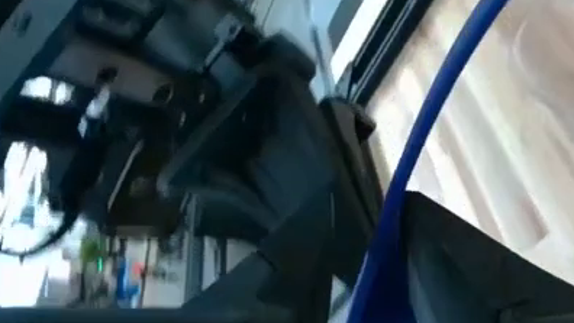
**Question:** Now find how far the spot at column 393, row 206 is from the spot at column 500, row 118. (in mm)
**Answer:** Somewhere around 371 millimetres.

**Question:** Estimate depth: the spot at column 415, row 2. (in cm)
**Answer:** Roughly 57.3 centimetres from the viewpoint.

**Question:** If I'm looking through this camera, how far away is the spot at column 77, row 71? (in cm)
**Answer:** It's roughly 14.5 centimetres from the lens.

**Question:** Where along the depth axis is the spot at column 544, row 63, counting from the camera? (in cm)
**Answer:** That's 38.3 centimetres.

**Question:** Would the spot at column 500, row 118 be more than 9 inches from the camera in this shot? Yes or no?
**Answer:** yes

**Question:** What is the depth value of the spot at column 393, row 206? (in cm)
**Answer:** It's 9.9 centimetres away.

